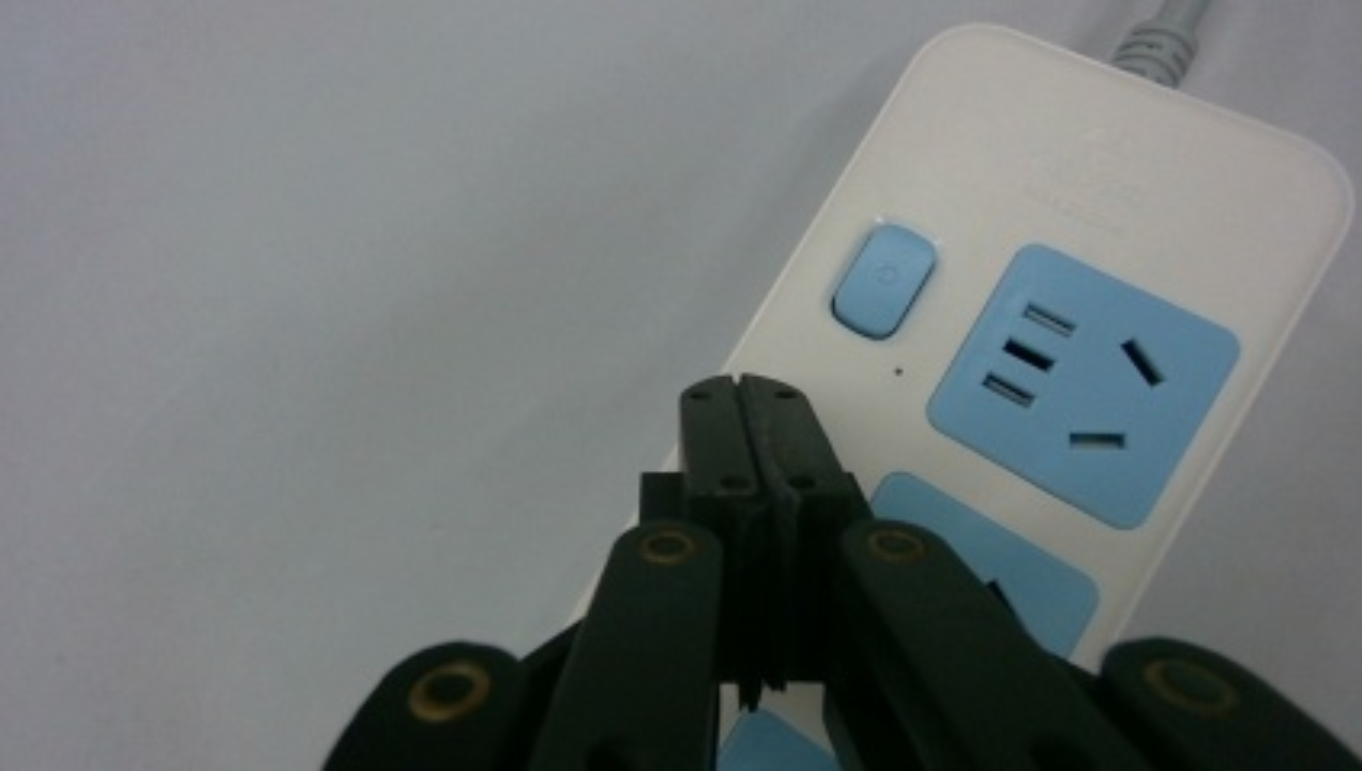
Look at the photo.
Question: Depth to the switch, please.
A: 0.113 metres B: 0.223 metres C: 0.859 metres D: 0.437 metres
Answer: A

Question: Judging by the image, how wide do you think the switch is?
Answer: 0.012 metres

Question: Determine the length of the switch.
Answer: 0.018 metres

